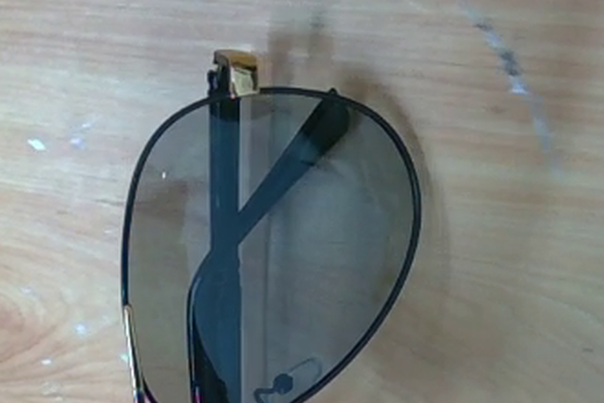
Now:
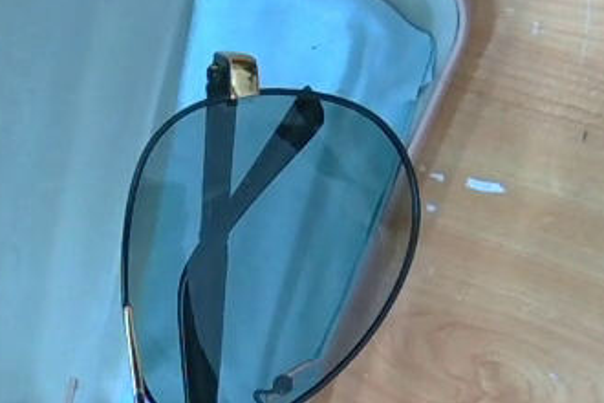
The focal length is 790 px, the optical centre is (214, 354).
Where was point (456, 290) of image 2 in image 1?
out of view
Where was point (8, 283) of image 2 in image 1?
out of view
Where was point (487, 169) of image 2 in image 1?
out of view
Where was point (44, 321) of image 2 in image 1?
out of view
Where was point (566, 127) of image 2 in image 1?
out of view
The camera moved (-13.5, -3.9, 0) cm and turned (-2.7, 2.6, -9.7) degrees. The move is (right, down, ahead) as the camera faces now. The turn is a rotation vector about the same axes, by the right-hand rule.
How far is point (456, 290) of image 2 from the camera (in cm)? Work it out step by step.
In image 1: out of view, so can't triangulate
Depth by eye ≈ 19.6 cm
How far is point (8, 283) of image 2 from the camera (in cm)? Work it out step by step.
In image 1: out of view, so can't triangulate
Depth by eye ≈ 21.0 cm
